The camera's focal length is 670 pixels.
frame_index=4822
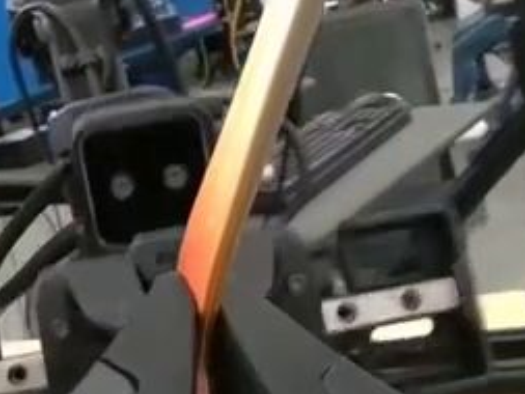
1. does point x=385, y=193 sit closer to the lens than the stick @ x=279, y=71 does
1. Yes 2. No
2. No
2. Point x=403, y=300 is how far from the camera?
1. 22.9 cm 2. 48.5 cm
1. 22.9 cm
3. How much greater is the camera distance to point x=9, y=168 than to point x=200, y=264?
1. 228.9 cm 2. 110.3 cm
2. 110.3 cm
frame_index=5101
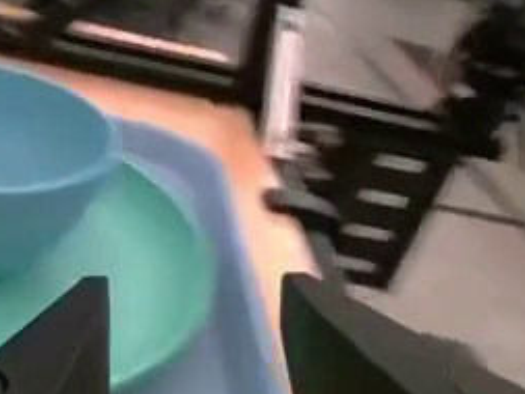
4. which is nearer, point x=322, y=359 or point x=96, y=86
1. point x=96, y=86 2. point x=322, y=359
2. point x=322, y=359
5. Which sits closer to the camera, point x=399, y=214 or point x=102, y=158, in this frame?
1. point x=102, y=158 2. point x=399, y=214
1. point x=102, y=158
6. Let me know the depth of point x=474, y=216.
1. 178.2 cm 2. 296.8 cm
2. 296.8 cm
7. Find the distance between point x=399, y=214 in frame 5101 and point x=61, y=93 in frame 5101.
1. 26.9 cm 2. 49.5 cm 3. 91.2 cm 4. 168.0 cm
2. 49.5 cm
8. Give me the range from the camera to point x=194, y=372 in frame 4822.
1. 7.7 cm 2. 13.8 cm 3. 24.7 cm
1. 7.7 cm
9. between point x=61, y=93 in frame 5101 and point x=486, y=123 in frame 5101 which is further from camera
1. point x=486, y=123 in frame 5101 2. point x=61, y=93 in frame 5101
1. point x=486, y=123 in frame 5101
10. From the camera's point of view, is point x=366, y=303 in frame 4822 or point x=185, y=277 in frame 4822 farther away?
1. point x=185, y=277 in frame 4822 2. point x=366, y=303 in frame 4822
2. point x=366, y=303 in frame 4822
